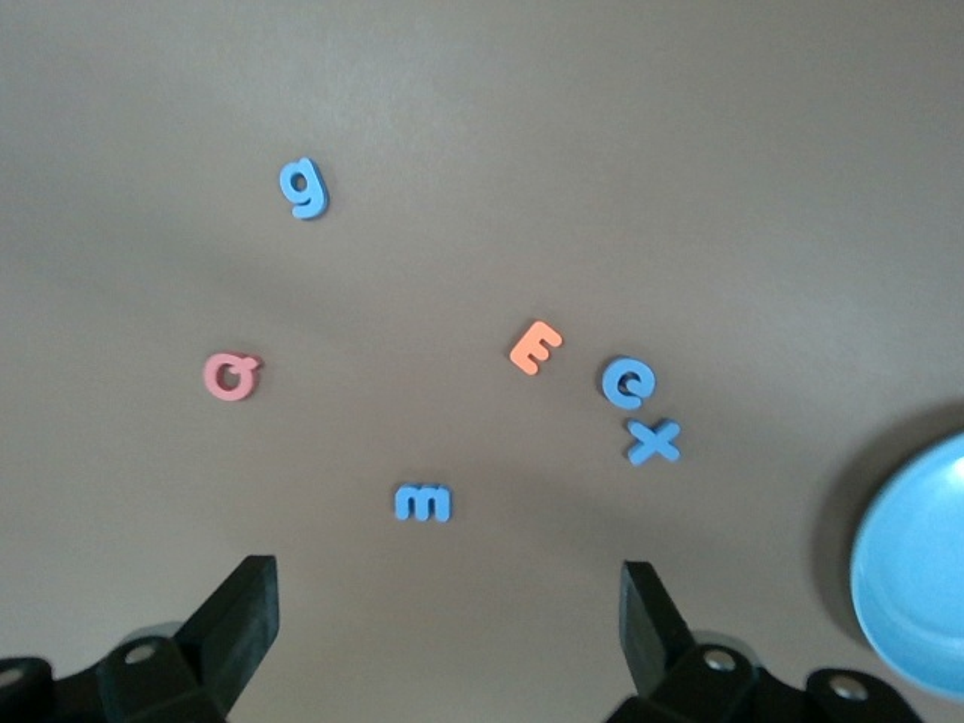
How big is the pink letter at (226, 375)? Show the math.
Physical size ≈ 3.5 cm
Opposite edges: (204, 371), (256, 381)
Size in pixels = √((256 - 204)² + (381 - 371)²) = 53 px
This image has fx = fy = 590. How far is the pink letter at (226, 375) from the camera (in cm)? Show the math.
Depth = focal length · physical size / size in pixels = 590 · 3.5 / 53 = 39.0 cm
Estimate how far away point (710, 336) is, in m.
0.369
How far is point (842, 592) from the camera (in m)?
0.404
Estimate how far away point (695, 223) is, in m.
0.354
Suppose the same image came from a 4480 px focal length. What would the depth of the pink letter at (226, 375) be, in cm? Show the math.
Depth = focal length · physical size / size in pixels = 4480 · 3.5 / 53 = 295.8 cm
